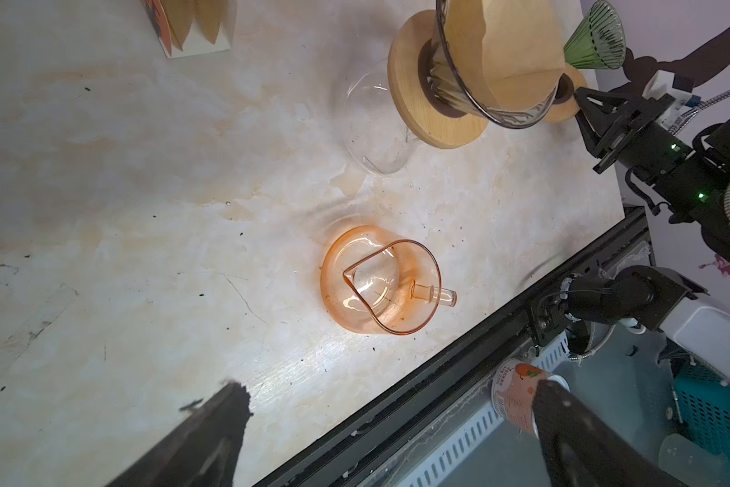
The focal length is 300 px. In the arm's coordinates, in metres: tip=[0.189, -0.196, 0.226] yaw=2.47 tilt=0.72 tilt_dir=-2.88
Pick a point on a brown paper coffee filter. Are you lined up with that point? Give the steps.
Brown paper coffee filter: pixel (503, 34)
Where the gripper would land if lowered vertically: (278, 308)
Error right in the picture ≈ 0.125 m
Error up in the picture ≈ 0.193 m
Picture right, in the arm's axes = (cos(yaw), sin(yaw)) = (cos(2.47), sin(2.47)) = (-0.783, 0.622)
Picture up, in the arm's axes = (-sin(yaw), cos(yaw)) = (-0.622, -0.783)
Move = error right × picture right + error up × picture up = 0.125 × (-0.783, 0.622) + 0.193 × (-0.622, -0.783) = (-0.218, -0.073) m
Goal = tip + move = (0.189, -0.196) + (-0.218, -0.073) = (-0.029, -0.269) m
Length of the move = √((-0.218)² + (-0.073)²) = 0.230 m
Lined up (within 0.02 m)? 0.230 ≥ 0.02, so no
